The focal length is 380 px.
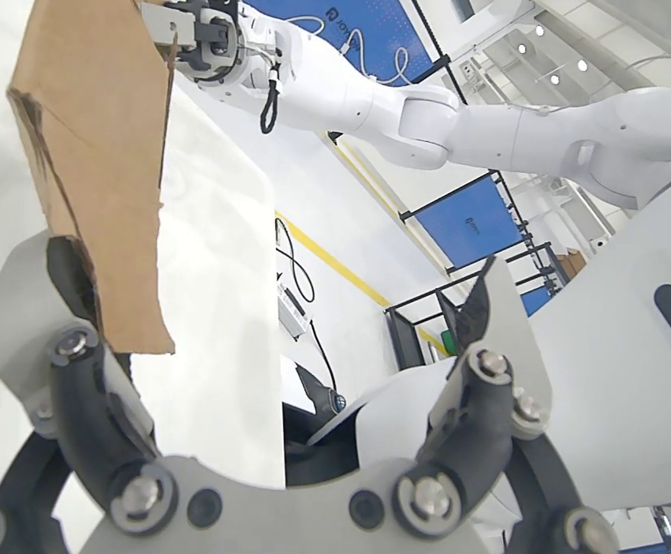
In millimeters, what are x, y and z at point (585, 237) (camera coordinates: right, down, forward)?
(2976, -479, 4741)

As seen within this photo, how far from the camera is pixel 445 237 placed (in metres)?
4.416

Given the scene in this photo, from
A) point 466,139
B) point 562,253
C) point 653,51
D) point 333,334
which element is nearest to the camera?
point 466,139

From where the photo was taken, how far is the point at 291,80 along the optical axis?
1.241 ft

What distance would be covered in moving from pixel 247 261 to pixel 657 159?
1.686ft

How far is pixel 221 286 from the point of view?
466 millimetres

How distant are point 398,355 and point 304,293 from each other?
936 millimetres

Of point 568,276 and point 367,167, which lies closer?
point 568,276

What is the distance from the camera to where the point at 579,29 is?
4.013 meters

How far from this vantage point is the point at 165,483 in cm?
5.9

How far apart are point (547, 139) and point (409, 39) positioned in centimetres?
274.0

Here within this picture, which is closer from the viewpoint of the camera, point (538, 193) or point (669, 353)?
point (669, 353)

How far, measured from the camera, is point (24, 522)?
0.065 meters

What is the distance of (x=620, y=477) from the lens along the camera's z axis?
38.5 centimetres

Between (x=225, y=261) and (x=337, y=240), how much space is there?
207.3cm

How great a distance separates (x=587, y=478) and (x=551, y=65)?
5539 mm

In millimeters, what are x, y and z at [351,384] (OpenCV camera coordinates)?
(73, 520, 1908)

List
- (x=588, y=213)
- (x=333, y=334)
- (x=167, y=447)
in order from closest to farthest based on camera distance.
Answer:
(x=167, y=447), (x=333, y=334), (x=588, y=213)

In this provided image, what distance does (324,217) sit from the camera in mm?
2517

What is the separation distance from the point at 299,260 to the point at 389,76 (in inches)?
72.84

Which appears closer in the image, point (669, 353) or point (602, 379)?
point (669, 353)

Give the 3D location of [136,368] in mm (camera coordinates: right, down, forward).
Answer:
(-173, 81, 318)

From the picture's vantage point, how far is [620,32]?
149.03 inches
